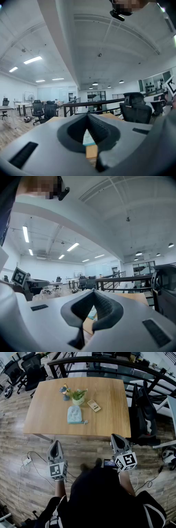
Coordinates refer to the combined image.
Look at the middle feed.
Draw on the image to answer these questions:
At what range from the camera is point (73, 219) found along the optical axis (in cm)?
90.3

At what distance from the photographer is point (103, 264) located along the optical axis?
536.3cm

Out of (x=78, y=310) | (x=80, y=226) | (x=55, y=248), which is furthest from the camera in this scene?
(x=55, y=248)

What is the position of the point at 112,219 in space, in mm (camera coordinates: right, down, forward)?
(1080, -2153, 1858)

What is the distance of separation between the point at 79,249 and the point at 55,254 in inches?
106.12

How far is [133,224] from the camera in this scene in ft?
5.758

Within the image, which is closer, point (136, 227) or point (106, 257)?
point (136, 227)

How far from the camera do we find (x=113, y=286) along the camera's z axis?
2.052 m

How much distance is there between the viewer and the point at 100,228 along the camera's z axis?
177.3 cm

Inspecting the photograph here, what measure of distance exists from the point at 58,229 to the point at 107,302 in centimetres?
315.7

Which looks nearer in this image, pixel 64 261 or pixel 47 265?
pixel 47 265

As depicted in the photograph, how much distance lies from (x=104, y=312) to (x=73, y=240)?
378.5 cm

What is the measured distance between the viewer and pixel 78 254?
5686 mm

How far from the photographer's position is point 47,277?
414.4 cm

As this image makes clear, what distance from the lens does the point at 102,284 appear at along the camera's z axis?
1124mm

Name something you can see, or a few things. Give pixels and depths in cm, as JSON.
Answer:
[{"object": "pouch", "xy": [91, 312], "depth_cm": 37.1}]

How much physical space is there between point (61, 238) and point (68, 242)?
61.3cm

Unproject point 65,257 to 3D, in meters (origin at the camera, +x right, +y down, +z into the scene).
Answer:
(-2.570, -0.758, 5.766)
